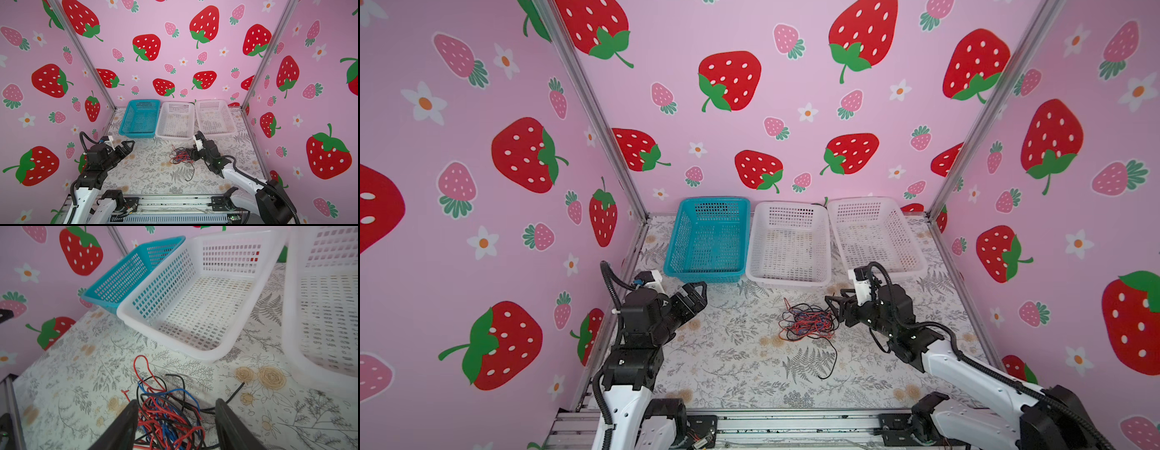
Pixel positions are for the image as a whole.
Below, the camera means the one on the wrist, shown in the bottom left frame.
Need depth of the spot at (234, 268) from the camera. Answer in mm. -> 372 mm
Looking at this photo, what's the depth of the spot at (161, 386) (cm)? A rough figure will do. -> 26 cm
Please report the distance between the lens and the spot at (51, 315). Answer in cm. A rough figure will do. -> 55 cm
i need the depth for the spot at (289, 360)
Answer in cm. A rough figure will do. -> 13 cm
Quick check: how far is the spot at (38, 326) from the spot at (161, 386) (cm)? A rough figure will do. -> 62 cm
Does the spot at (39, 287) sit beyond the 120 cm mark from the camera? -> no
